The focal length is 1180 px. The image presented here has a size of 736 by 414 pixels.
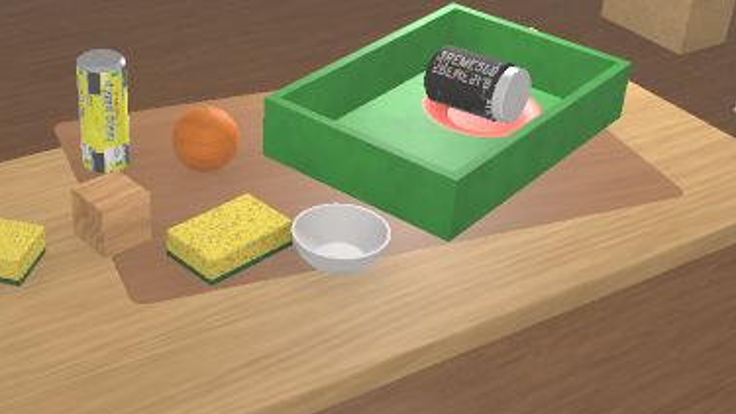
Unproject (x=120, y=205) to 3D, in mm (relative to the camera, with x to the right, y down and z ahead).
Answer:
(-245, -2, 1157)

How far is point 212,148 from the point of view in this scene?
1287 mm

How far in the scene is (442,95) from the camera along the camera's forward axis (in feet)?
4.71

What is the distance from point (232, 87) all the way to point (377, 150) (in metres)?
1.73

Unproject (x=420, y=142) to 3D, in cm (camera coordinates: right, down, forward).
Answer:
(6.2, -7.7, 141.4)

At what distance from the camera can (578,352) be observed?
2.15m

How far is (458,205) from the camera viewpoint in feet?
4.03

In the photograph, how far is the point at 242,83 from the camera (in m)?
2.95

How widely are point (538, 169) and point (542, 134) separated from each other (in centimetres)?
4.8

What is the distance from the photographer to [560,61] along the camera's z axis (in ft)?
4.97

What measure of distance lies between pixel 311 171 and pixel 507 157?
0.22 metres

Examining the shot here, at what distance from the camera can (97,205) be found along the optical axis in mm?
1152

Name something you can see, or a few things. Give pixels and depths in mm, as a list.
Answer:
- cube (110,212): 1152 mm
- bowl (340,238): 1224 mm

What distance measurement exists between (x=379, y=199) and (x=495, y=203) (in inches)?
5.01

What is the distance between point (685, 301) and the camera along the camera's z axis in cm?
231.0
